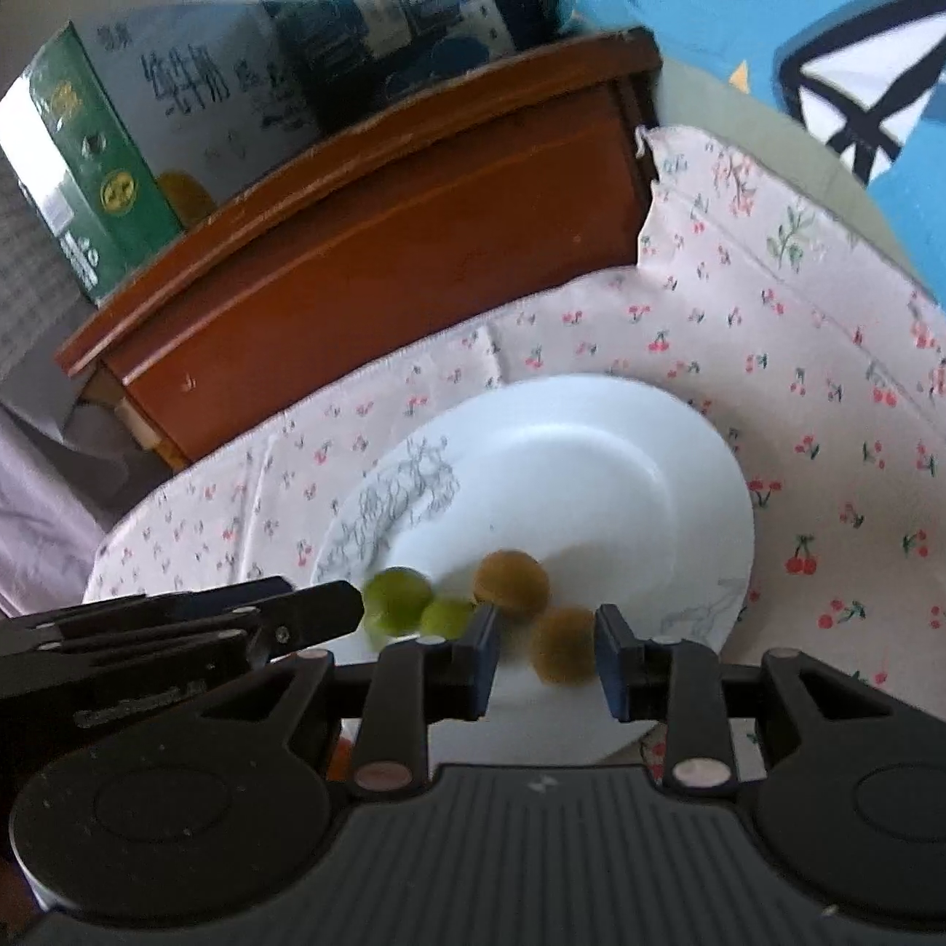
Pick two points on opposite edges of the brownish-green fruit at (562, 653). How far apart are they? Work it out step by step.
Physical size ≈ 2.7 cm
Endpoints: (562, 607), (562, 684)
Size in pixels = 684 - 607 = 77 px
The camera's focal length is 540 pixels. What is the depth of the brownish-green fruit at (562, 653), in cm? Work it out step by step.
Distance from the camera = focal length · physical size / size in pixels = 540 · 2.7 / 77 = 18.9 cm
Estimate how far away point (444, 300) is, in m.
0.367
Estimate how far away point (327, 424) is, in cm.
36.9
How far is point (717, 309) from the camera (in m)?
0.291
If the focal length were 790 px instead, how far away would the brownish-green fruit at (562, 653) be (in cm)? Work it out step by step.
Distance from the camera = focal length · physical size / size in pixels = 790 · 2.7 / 77 = 27.7 cm
